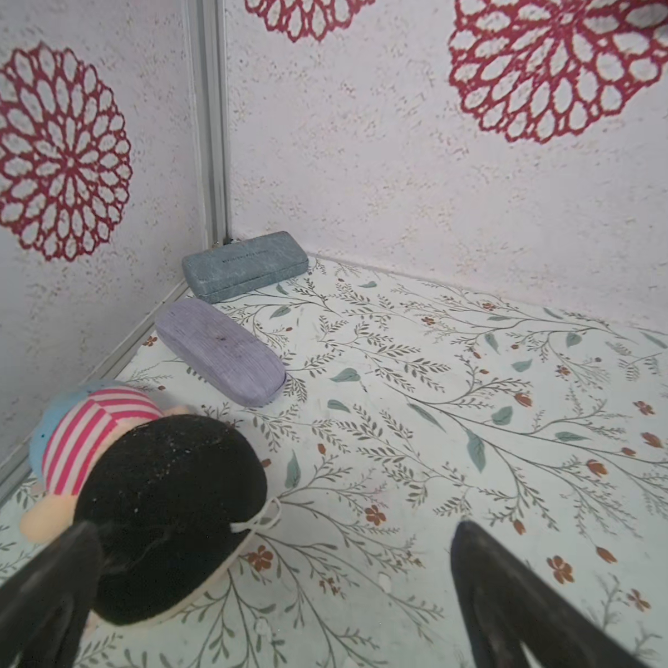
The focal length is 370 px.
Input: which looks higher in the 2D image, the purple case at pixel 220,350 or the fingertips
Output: In the 2D image, the purple case at pixel 220,350 appears higher than the fingertips.
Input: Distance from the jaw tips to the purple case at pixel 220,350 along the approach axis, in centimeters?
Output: Looks like 24.9 cm.
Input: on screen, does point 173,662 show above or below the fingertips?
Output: In the camera image, point 173,662 is below the fingertips.
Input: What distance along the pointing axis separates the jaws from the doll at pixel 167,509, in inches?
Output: 2.6 in more.
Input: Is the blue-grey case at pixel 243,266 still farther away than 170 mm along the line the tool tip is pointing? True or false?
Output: true
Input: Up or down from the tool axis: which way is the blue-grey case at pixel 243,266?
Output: In the end effector's frame, the vertical direction toward the blue-grey case at pixel 243,266 is down.
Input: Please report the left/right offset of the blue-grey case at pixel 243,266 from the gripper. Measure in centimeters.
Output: 5.3 cm to the left to line up with the blue-grey case at pixel 243,266.
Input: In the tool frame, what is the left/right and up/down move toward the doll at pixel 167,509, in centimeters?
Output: To center the doll at pixel 167,509 on the tool axis, the gripper moves 5.8 cm to the left and 6.9 cm down.
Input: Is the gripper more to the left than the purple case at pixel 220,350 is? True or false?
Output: false
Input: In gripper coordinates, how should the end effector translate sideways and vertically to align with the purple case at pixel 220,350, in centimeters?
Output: The sideways and vertical offset from the gripper's axis to the purple case at pixel 220,350 is 6.2 cm to the left and 8.8 cm down.
